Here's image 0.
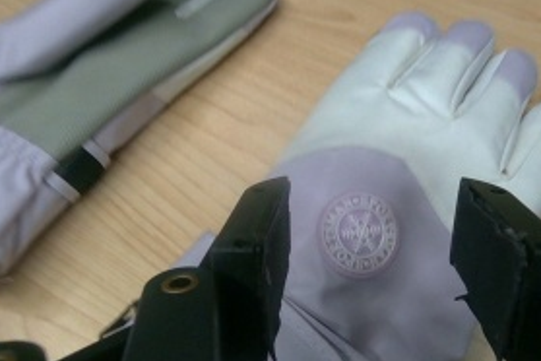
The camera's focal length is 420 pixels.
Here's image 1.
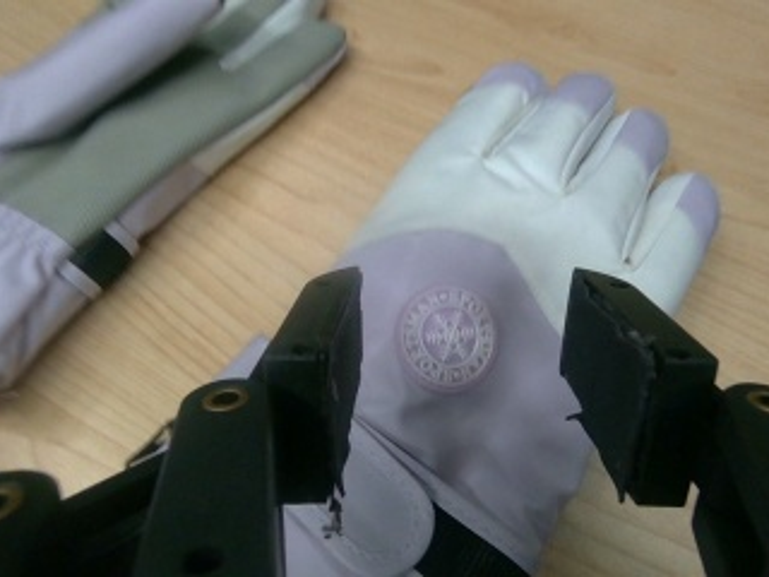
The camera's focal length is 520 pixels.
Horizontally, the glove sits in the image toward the left.
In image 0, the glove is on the left.
